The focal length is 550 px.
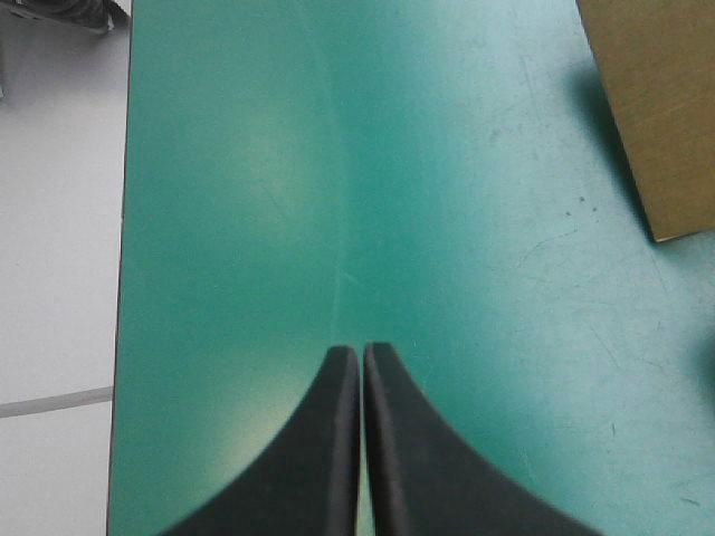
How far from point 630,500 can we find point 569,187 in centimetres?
19.8

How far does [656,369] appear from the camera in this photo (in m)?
0.34

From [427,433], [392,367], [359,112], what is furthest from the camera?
[359,112]

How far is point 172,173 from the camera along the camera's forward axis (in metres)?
0.48

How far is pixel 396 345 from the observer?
0.39 metres

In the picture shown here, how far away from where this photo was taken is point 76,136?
4.916 feet

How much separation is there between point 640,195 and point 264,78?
314 millimetres

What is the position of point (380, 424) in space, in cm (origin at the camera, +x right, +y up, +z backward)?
(0.4, -2.8, -8.5)

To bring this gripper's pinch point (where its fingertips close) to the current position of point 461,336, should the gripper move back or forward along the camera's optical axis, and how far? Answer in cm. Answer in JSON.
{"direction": "forward", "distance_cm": 25.6}

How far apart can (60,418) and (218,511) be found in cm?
138.1

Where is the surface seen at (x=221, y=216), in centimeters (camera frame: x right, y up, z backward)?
(-10.9, 2.0, -45.8)

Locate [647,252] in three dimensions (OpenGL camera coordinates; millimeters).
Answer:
(189, -8, -358)

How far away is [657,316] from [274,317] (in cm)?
25.9

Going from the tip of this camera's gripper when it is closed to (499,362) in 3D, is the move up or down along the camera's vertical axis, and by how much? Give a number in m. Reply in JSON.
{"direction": "down", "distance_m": 0.049}

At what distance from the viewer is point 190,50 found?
1.710 ft

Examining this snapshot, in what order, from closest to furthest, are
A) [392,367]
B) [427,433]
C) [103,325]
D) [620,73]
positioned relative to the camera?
[427,433], [392,367], [620,73], [103,325]

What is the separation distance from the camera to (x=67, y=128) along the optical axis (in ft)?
4.98

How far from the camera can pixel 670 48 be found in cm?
31.5

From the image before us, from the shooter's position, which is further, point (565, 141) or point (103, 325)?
point (103, 325)

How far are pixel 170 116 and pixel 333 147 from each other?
164 millimetres

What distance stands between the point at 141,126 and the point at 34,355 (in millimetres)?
1048

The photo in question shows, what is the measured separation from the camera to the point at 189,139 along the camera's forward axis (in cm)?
49.1

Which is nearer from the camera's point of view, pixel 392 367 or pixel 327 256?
pixel 392 367

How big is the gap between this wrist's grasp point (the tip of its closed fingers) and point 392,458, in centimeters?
4.5

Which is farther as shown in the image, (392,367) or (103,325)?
(103,325)

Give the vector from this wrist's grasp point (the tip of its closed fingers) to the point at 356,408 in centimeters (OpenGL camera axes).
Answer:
(-0.1, 0.1, 2.0)

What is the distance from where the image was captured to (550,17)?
427mm
